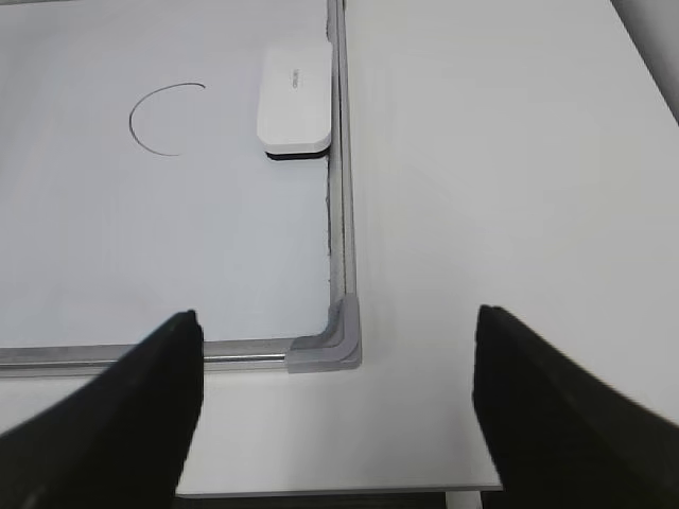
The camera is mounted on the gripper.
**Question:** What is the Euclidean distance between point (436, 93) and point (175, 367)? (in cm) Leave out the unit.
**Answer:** 42.7

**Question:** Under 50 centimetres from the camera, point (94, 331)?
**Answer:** Yes.

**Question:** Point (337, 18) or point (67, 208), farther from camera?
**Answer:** point (337, 18)

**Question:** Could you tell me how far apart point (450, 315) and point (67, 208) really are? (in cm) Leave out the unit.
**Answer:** 30.8

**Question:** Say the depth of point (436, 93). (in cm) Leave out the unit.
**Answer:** 48.1

